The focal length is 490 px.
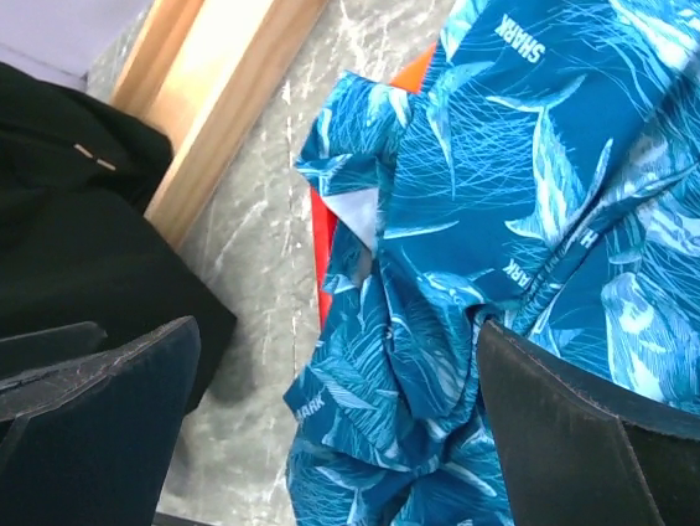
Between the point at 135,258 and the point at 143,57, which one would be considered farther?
the point at 143,57

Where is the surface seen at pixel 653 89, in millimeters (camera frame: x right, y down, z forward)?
(119, -67, 189)

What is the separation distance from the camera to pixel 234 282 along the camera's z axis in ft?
1.643

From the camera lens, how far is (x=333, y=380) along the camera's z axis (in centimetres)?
27.7

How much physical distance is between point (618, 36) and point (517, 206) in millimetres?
83

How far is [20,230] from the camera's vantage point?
0.444m

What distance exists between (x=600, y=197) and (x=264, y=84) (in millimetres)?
370

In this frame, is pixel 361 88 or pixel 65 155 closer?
pixel 361 88

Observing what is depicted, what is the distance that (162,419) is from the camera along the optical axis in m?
0.123

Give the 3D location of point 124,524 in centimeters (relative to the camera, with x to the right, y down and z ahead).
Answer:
(-4.9, 5.6, 10.3)

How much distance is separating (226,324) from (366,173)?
244 mm

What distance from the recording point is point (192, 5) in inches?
24.32

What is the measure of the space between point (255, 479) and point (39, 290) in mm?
245

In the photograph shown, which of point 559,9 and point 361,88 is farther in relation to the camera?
point 361,88

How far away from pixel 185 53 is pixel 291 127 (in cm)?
25.6

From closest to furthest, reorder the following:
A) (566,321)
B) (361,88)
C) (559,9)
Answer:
(559,9) → (566,321) → (361,88)

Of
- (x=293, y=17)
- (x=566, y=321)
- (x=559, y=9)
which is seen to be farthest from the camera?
(x=293, y=17)

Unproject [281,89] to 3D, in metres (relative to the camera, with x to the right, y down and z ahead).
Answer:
(-0.069, -0.176, 0.499)

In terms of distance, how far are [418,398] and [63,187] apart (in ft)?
1.466

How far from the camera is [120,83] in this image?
2.093ft

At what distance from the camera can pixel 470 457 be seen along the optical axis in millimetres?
282

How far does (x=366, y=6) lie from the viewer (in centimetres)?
43.9

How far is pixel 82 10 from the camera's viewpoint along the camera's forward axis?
2.493ft
